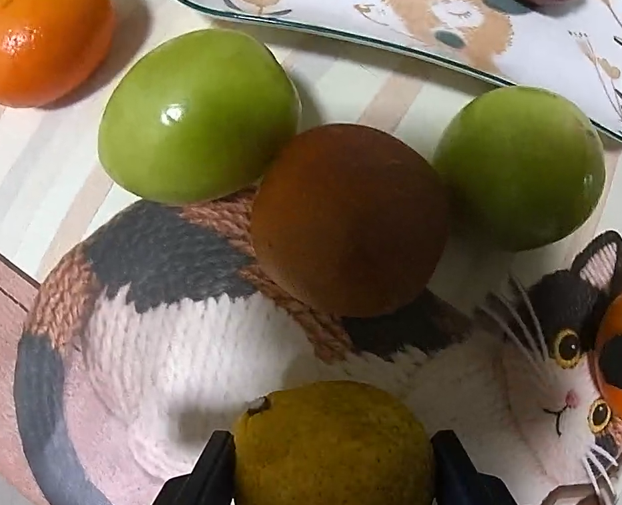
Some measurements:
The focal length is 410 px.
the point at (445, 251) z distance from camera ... 5.8 in
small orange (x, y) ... (41, 44)
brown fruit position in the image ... (352, 217)
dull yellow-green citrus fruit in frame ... Yes
